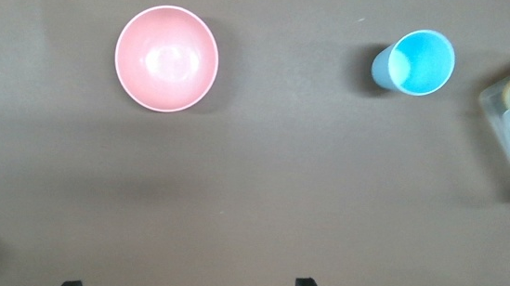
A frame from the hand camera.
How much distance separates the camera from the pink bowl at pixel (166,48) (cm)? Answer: ~49.7 cm.
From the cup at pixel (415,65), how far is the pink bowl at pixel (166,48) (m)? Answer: ~0.342 m.
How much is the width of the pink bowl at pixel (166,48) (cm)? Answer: ~13.4 cm.
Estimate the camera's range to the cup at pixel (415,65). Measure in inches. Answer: ~19.2 in.
